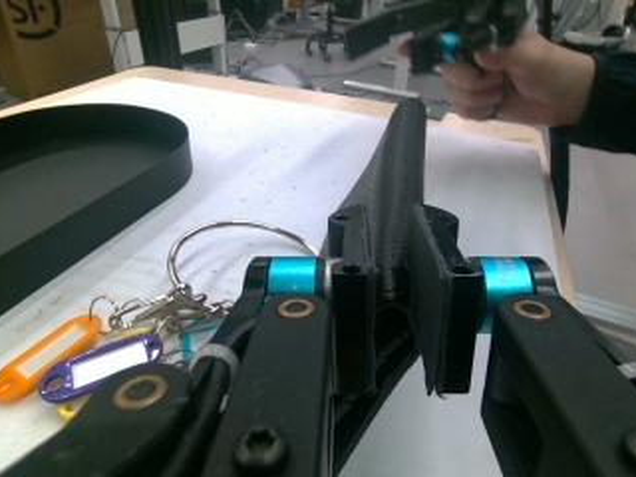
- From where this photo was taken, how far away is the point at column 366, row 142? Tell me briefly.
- It's about 0.421 metres away.
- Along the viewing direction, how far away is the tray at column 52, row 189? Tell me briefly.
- It's about 0.329 metres away.
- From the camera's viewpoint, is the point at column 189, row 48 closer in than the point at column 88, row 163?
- No
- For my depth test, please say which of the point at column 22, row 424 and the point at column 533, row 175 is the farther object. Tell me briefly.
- I think the point at column 533, row 175.
